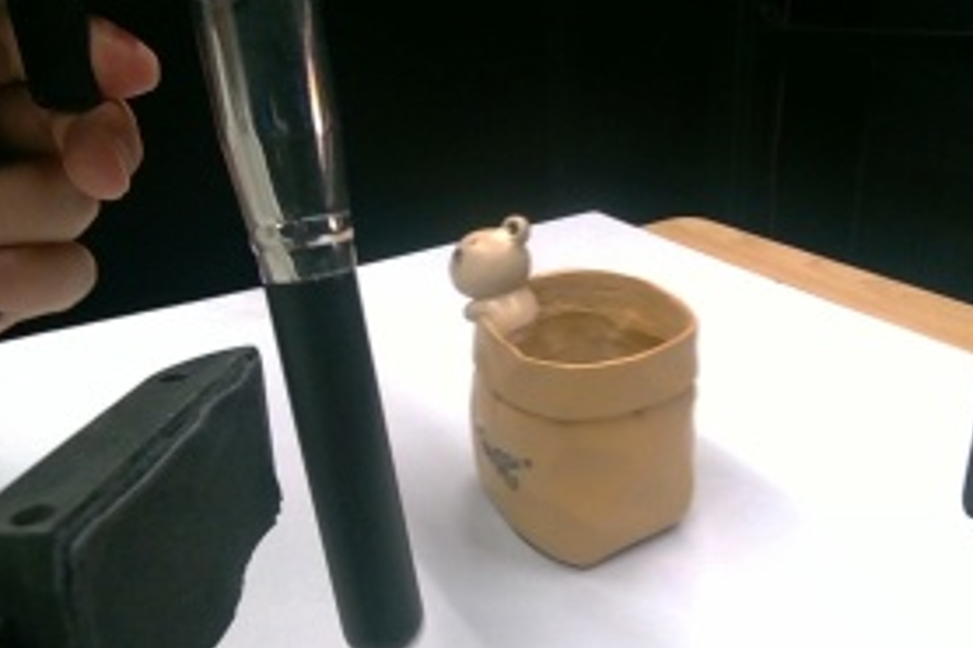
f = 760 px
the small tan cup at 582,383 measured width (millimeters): 72
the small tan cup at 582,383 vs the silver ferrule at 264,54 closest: silver ferrule
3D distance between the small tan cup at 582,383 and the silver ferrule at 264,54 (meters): 0.127
